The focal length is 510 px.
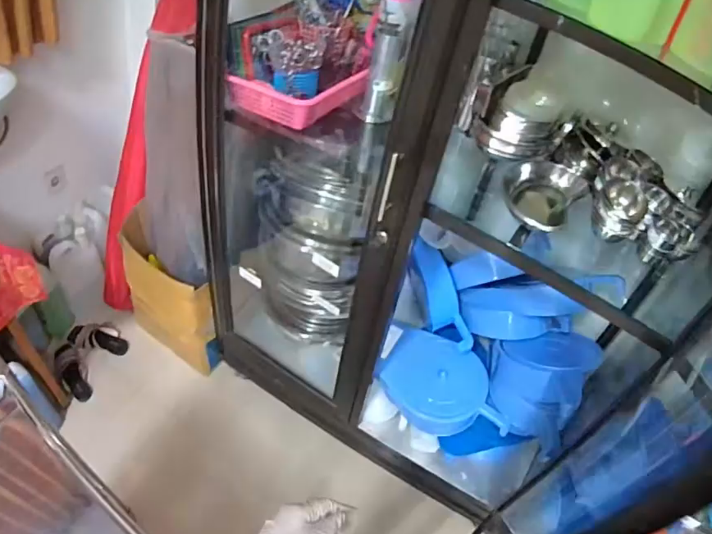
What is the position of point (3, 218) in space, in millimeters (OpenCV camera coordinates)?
(-1192, -191, 1392)

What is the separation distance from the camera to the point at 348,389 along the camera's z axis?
127.1 cm

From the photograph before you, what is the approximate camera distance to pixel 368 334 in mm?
1045

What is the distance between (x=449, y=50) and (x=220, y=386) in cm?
138.1

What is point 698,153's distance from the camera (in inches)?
37.79

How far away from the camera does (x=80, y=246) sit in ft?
5.40

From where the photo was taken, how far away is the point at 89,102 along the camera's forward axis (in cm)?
152.3

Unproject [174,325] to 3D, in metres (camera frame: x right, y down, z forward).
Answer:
(-0.582, 0.176, 1.533)

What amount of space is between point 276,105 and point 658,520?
85.8 centimetres

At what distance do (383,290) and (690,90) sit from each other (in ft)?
2.09

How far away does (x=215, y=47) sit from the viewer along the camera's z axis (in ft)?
2.74

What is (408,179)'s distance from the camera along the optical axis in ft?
2.49

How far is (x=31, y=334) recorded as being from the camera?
144.3 cm

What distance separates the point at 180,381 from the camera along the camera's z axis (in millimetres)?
1647

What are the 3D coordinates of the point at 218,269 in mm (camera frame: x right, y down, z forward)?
(-358, 2, 1286)
